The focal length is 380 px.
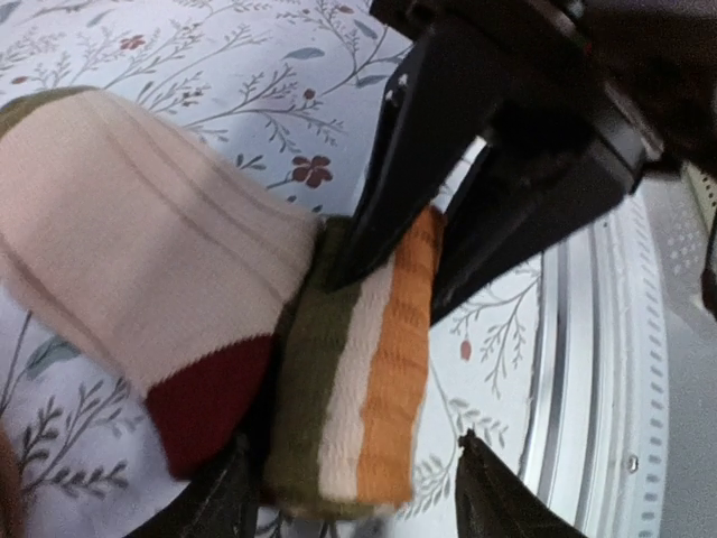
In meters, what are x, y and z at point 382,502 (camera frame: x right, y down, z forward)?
(0.006, 0.049, 0.067)

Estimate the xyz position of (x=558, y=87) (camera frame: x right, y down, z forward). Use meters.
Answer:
(0.046, -0.040, 0.072)

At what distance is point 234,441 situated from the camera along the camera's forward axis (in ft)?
0.281

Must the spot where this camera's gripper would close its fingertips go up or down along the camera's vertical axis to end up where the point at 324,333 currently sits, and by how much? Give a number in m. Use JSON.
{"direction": "up", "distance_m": 0.035}

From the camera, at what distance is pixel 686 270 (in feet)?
0.831

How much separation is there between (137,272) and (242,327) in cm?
4.0

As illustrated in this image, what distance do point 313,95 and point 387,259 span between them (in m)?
0.114

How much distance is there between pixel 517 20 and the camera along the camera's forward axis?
6.8 cm

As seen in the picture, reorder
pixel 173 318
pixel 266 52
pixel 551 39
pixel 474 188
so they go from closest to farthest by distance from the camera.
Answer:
pixel 551 39, pixel 173 318, pixel 474 188, pixel 266 52

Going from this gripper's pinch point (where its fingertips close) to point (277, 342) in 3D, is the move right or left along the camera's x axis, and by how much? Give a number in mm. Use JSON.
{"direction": "left", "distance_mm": 22}

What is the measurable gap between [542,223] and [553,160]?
0.057ft

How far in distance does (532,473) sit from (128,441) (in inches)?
5.84

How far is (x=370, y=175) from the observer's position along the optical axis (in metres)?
0.113

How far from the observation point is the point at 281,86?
169mm

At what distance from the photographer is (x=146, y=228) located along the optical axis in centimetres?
11.2

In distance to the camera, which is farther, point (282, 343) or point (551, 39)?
point (282, 343)

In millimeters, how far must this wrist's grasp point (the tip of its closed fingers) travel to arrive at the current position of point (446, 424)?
46

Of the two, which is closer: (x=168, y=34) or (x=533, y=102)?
(x=533, y=102)

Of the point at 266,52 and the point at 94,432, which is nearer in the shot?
the point at 94,432

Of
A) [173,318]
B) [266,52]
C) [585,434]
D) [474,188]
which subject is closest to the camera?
[173,318]

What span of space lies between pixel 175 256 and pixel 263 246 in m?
0.029

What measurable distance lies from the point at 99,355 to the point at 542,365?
17.2cm

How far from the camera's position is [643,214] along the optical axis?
0.832 feet

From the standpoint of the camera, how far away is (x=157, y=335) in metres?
0.099

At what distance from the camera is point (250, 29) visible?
0.597 feet

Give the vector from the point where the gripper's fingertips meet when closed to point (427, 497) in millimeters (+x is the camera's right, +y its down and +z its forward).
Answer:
(24, 28, 19)

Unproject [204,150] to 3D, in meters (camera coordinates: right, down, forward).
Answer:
(-0.056, -0.042, 0.131)
